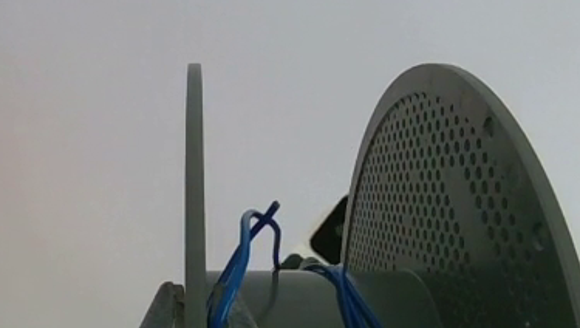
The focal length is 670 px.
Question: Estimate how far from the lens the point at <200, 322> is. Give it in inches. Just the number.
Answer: 4.2

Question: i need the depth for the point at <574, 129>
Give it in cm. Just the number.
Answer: 83.1

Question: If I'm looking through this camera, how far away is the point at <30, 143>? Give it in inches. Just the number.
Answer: 27.9

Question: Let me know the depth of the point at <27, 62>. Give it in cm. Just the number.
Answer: 69.5

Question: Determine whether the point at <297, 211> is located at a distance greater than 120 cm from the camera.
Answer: No.

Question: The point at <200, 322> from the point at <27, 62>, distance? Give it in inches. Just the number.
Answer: 26.0

